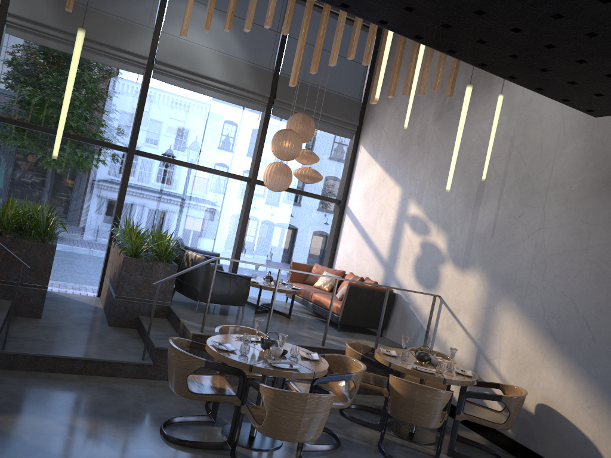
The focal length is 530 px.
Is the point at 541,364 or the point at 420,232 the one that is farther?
the point at 420,232

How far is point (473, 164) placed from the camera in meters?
7.03

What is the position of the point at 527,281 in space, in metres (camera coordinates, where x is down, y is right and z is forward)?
(0.59, 2.47, 5.87)

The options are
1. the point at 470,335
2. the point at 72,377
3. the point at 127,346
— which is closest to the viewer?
the point at 72,377

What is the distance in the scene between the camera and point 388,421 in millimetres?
5830

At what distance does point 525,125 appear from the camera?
6343mm

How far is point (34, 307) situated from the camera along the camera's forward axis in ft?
20.6

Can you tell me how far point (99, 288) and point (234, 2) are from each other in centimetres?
484

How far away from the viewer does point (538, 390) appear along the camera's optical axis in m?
5.49

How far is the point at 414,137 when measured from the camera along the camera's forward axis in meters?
8.36

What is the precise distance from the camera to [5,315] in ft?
18.0

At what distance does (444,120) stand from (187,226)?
4512 millimetres

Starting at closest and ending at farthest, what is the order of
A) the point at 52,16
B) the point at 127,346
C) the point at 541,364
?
the point at 541,364 < the point at 127,346 < the point at 52,16

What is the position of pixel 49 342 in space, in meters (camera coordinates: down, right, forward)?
(1.18, -2.67, 5.52)

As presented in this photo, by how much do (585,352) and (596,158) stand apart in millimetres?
1956

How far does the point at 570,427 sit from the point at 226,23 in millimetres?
5545

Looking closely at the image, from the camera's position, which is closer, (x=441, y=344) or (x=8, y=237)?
(x=8, y=237)

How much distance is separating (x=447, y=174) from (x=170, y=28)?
4.90 m

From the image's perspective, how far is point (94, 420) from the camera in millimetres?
4309

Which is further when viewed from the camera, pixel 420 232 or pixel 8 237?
pixel 420 232

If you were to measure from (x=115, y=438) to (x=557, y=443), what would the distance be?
4.11 metres

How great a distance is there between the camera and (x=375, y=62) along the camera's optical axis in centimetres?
998

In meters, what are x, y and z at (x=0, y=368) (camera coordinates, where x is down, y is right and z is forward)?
(1.31, -2.86, 4.97)
